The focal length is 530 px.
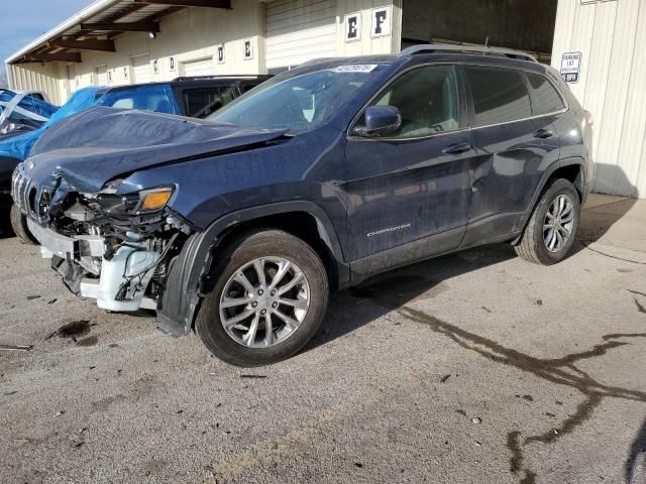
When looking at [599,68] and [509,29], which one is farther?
[509,29]

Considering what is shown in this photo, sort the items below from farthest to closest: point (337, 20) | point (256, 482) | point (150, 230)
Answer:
point (337, 20), point (150, 230), point (256, 482)

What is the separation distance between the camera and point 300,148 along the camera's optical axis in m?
3.17

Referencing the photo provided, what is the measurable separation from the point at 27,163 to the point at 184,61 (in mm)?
14167

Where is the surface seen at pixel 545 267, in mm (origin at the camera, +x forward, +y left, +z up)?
(5094, -2149, -249)

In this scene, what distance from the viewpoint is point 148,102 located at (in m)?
6.52

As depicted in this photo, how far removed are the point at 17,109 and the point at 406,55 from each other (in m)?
6.27

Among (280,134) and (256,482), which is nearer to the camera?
(256,482)

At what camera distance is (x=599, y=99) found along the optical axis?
27.8 feet

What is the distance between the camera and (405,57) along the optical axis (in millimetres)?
3770

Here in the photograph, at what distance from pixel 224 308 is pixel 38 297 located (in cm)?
231

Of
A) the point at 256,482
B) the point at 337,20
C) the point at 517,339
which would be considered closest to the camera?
the point at 256,482

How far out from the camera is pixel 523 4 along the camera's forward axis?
1391 centimetres

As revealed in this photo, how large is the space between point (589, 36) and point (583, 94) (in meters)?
0.88

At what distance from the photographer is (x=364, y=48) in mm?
10055

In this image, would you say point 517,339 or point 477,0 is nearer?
point 517,339

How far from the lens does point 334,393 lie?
9.70 ft

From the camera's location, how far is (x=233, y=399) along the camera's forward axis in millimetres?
2887

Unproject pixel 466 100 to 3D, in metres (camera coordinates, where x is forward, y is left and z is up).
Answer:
(4.05, -1.11, 1.09)

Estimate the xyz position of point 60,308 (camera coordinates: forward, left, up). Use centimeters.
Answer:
(420, 209, -53)

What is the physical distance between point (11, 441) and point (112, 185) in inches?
52.5

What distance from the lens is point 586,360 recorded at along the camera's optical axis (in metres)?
3.34

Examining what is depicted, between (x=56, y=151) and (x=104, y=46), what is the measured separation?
2135 cm
